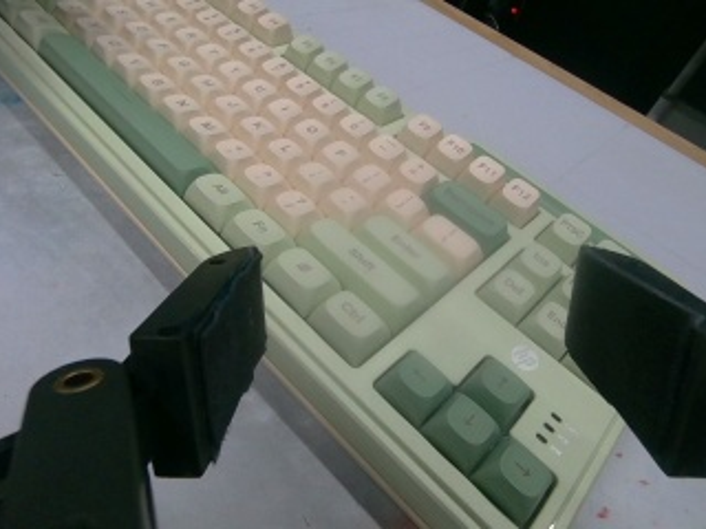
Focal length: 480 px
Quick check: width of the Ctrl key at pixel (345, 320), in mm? 22
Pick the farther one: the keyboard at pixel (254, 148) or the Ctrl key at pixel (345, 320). keyboard
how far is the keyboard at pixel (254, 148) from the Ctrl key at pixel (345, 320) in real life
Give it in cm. 9.5
